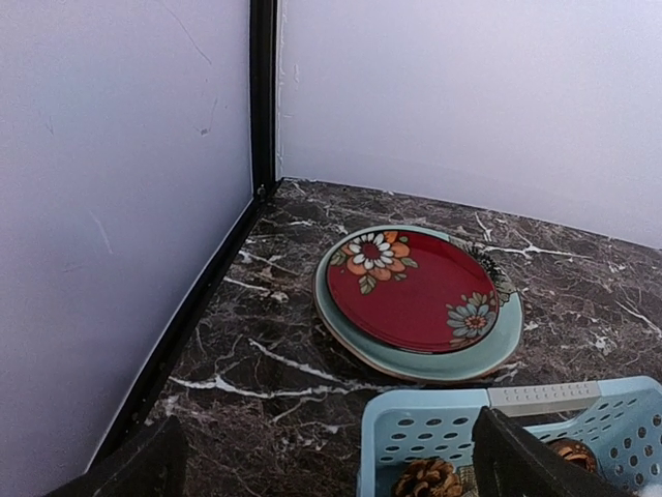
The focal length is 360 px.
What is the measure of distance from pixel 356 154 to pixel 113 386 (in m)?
0.436

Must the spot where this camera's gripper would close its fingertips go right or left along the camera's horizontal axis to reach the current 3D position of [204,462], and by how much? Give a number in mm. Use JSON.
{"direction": "left", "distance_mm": 79}

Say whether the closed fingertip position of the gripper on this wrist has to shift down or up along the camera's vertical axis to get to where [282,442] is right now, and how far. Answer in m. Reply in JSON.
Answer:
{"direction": "down", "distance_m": 0.074}

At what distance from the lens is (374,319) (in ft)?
0.899

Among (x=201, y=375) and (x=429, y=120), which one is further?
(x=429, y=120)

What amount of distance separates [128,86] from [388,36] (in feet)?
1.119

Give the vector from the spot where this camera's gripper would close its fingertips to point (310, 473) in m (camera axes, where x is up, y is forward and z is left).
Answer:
(-0.088, 0.103, 0.010)

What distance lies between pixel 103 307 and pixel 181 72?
217 millimetres

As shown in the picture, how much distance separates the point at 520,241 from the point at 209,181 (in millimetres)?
401

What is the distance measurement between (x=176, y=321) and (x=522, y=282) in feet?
1.225

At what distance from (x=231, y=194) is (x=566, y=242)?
478 mm

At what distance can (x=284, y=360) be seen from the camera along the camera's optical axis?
0.267m

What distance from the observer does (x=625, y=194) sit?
1.452 ft

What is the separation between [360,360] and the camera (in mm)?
271

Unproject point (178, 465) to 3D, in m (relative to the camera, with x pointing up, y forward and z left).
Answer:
(-0.065, 0.088, 0.044)

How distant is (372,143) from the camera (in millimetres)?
501

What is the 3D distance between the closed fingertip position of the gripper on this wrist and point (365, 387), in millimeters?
168

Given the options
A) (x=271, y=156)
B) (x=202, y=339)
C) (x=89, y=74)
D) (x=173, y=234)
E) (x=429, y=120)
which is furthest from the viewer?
(x=271, y=156)

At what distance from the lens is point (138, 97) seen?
0.234 meters

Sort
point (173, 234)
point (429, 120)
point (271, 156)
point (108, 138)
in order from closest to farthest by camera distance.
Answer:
point (108, 138) → point (173, 234) → point (429, 120) → point (271, 156)

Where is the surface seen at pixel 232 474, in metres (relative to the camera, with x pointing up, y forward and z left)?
(-0.143, 0.190, 0.057)

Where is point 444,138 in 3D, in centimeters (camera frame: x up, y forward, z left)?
(16.1, 47.4, -17.6)

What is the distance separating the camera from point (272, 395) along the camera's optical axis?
241 millimetres

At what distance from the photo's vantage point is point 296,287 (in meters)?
0.334

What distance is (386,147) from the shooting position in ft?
1.643

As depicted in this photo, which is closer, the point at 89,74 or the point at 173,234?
the point at 89,74
